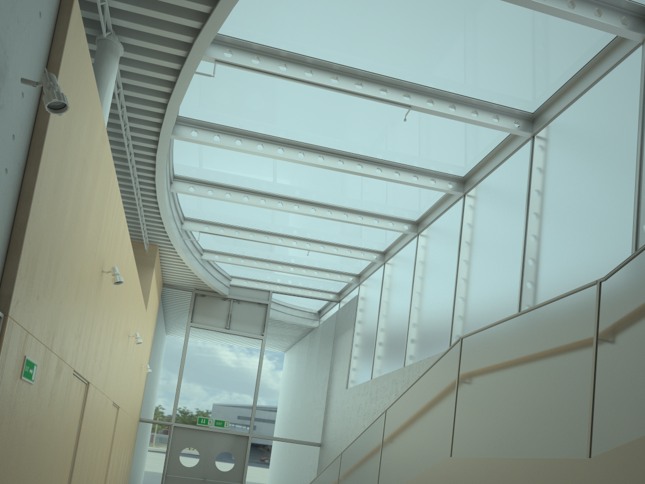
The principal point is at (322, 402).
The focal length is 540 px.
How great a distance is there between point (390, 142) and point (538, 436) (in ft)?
18.7

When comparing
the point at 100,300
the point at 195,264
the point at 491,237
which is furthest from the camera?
the point at 195,264

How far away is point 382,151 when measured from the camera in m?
7.76

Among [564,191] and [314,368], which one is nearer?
[564,191]

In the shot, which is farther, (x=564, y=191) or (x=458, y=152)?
(x=458, y=152)

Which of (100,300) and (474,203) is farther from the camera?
(474,203)

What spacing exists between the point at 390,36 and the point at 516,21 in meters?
1.24

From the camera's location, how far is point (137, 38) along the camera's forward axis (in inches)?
205

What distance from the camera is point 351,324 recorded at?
44.0ft

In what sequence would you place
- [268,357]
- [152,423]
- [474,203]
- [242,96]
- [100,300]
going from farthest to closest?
[268,357], [152,423], [474,203], [242,96], [100,300]

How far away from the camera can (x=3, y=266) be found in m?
3.02

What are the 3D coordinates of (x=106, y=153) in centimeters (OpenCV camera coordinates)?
(-195, -225, 484)

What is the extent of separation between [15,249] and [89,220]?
1.71m

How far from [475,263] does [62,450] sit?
593 centimetres

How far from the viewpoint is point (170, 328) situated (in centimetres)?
1373

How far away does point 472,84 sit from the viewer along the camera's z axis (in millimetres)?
6230

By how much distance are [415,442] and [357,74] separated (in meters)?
4.33

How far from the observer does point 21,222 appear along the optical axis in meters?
3.08

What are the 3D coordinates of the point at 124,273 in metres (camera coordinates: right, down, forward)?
(-2.60, -1.69, 7.01)

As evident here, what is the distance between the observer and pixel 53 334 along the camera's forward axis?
13.2 feet

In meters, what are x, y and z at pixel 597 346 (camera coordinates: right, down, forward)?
(1.51, -0.31, 2.95)

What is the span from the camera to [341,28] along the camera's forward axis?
18.1ft

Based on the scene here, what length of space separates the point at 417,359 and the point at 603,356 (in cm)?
631
